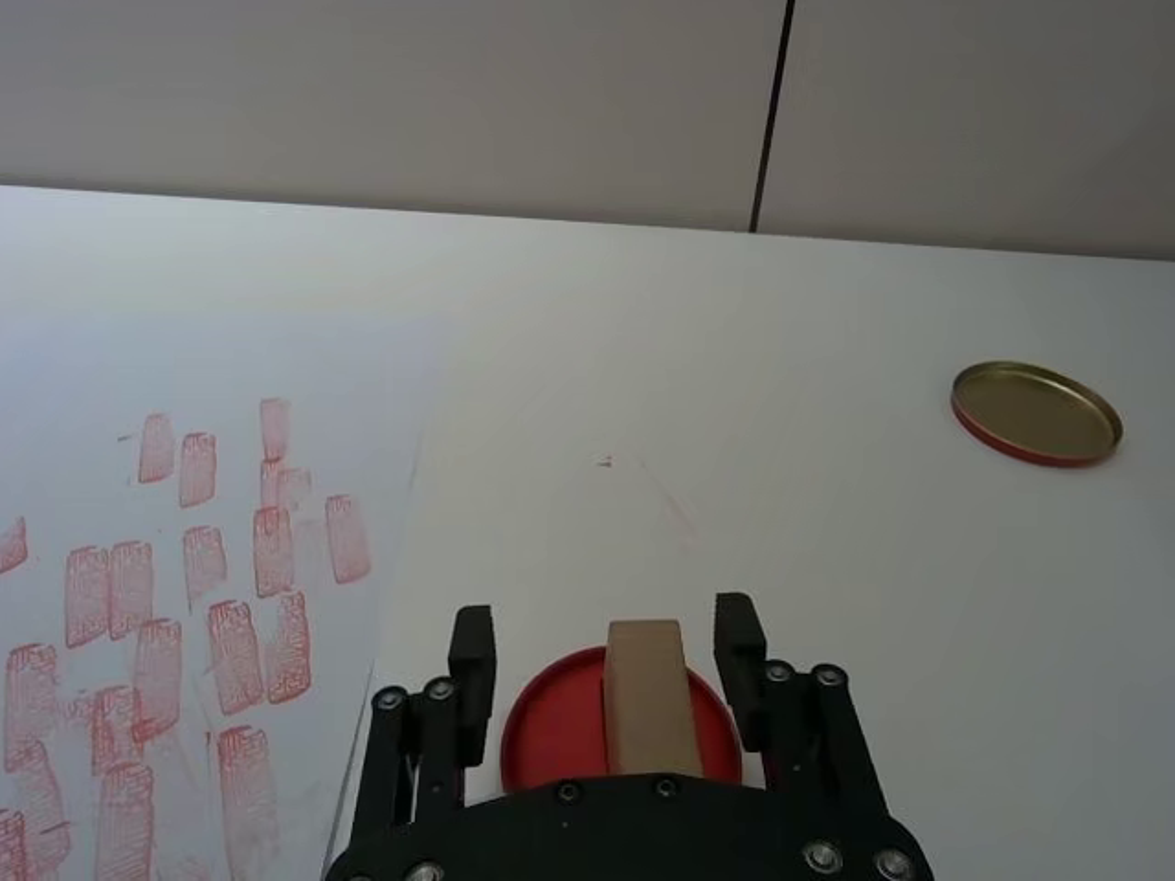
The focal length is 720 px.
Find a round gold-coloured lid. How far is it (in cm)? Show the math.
Location: (1025, 412)
Opposite edges: (952, 387), (1116, 441)
Span in the image = √((1116 − 952)² + (441 − 387)²) = 173 px
Real span ≈ 7.5 cm
Distance = focal length × real span / span in the image = 720 × 7.5 / 173 = 31.2 cm
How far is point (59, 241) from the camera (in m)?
0.407
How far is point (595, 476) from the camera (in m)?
0.302
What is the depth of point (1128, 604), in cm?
26.7
